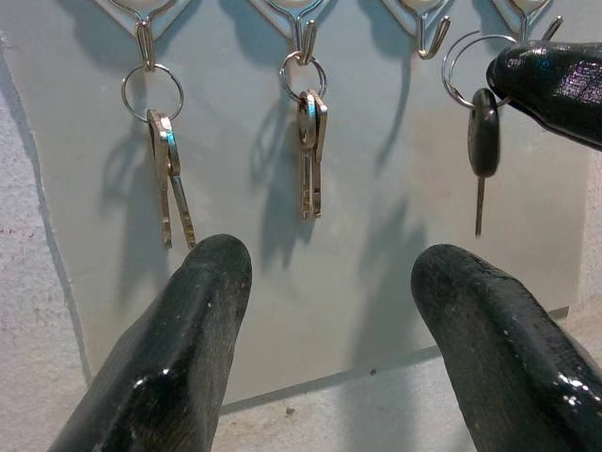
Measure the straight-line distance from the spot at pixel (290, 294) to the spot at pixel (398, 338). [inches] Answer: 2.9 in.
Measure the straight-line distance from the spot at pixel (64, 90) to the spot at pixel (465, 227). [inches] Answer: 7.8 in.
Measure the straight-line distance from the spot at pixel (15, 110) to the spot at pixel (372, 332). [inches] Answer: 7.5 in.
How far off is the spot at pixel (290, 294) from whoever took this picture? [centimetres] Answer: 19.0 cm.
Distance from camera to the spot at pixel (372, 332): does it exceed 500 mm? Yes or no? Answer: No.
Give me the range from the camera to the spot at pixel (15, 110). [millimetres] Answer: 141 mm.
